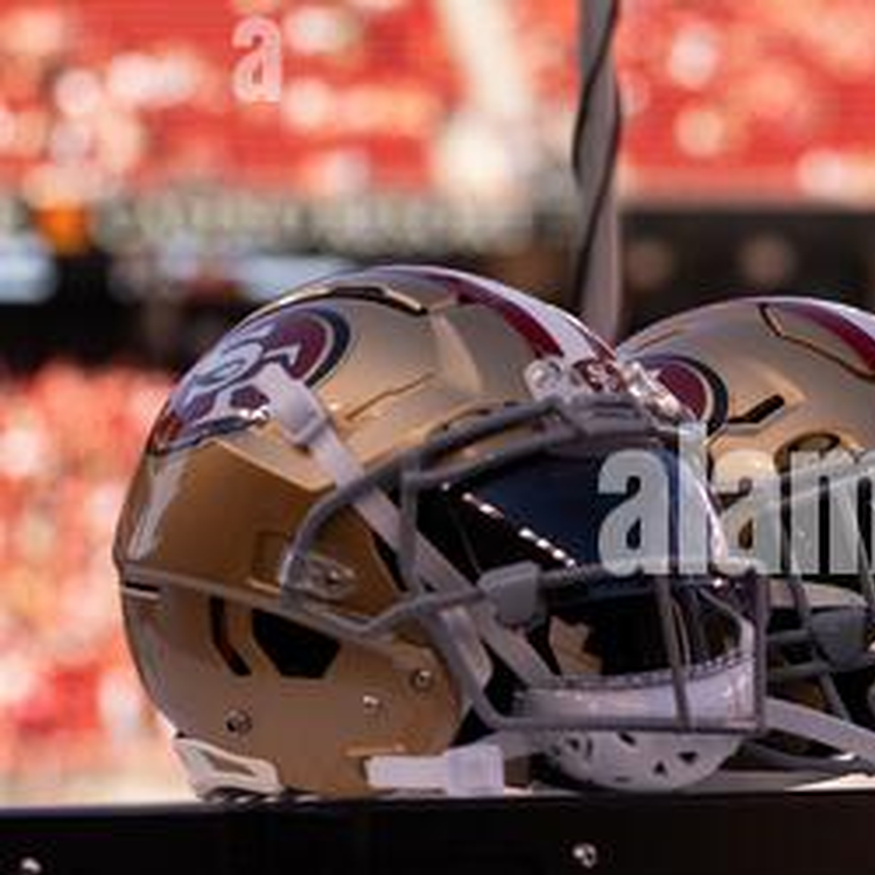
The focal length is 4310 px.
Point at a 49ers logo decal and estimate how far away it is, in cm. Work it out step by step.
Position in the image: (239, 372)
Opposite edges: (152, 439), (337, 316)
Size in the image = √((337 − 152)² + (439 − 316)²) = 222 px
True size ≈ 10.8 cm
Distance = focal length × true size / size in the image = 4310 × 10.8 / 222 = 209.7 cm
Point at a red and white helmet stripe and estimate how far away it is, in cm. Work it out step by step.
Position in the image: (519, 313)
Opposite edges: (379, 271), (610, 355)
Size in the image = √((610 − 379)² + (355 − 271)²) = 246 px
True size ≈ 11.8 cm
Distance = focal length × true size / size in the image = 4310 × 11.8 / 246 = 206.7 cm
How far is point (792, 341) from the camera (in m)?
2.243
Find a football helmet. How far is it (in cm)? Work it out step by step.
Position in the image: (425, 554)
Opposite edges: (138, 470), (754, 652)
Size in the image = √((754 − 138)² + (652 − 470)²) = 642 px
True size ≈ 30.1 cm
Distance = focal length × true size / size in the image = 4310 × 30.1 / 642 = 202.1 cm
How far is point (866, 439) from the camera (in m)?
2.164
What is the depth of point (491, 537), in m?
1.991
